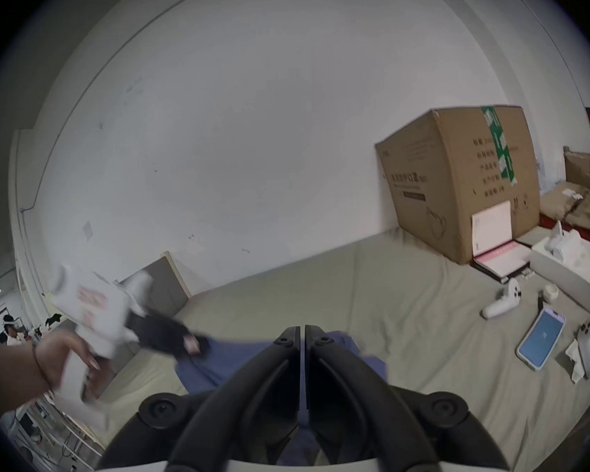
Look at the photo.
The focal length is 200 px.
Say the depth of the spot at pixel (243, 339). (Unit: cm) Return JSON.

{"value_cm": 58.1}

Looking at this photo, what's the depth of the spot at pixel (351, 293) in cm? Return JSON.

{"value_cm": 62.2}

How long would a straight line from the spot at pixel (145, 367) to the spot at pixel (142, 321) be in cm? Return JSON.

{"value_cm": 73.0}

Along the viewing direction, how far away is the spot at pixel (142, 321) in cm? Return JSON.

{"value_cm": 17.8}

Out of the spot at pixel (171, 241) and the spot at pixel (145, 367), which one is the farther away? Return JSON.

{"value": "spot at pixel (171, 241)"}

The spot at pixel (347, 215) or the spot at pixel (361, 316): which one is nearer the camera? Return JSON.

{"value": "spot at pixel (361, 316)"}

